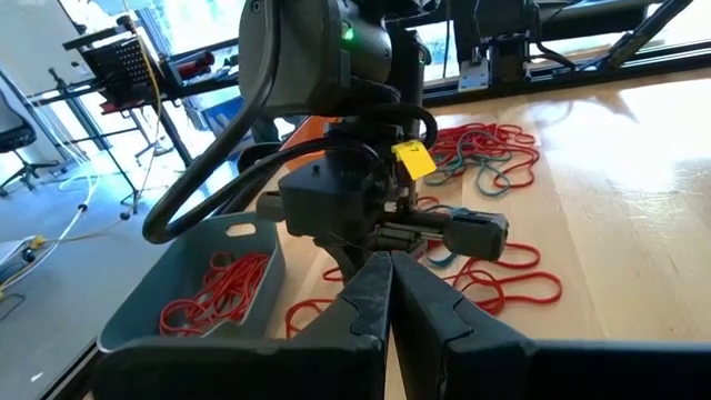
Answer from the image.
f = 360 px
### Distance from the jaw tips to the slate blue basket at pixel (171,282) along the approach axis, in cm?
19 centimeters

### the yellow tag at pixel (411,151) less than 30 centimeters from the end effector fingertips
Yes

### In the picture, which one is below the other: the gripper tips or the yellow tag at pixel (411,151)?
The gripper tips

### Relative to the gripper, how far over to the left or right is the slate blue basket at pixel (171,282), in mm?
Left: 186 millimeters

